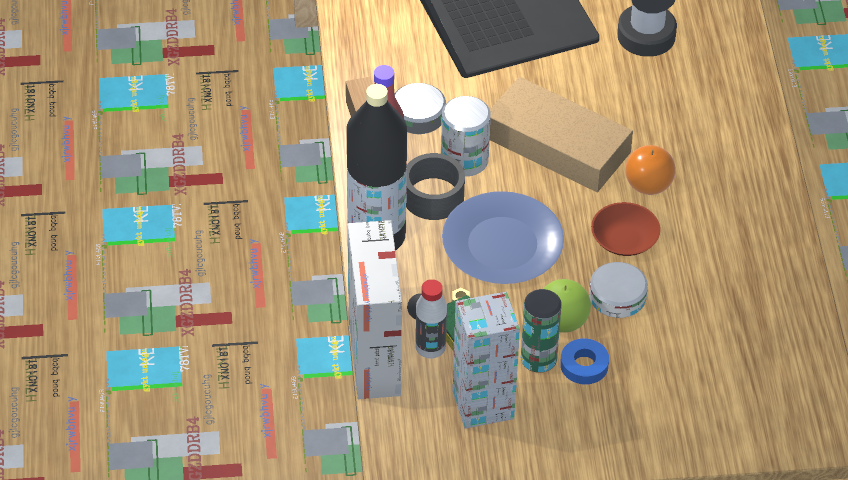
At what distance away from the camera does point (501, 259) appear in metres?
4.22

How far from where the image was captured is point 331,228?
509.0 cm

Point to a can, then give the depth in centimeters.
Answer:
(466, 133), 425.1 centimeters

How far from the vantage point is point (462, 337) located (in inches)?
153.61

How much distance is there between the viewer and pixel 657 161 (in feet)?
13.99

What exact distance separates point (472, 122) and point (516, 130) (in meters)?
0.10

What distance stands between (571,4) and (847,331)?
0.84 metres

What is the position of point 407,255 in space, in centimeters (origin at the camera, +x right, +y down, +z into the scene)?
(-2.5, 2.3, 422.6)

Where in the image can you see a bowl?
[625,228]

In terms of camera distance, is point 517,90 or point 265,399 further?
point 265,399

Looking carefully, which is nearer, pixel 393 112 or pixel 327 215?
pixel 393 112

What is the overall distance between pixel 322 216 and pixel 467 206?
2.869ft

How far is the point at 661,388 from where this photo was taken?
4069 millimetres

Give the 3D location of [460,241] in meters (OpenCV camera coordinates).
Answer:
(0.055, 0.002, 4.233)

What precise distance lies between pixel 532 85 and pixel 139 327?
3.113 feet

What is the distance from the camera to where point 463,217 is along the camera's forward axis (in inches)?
167.72

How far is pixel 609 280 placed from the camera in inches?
163.54

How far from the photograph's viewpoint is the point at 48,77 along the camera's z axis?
532.6 centimetres
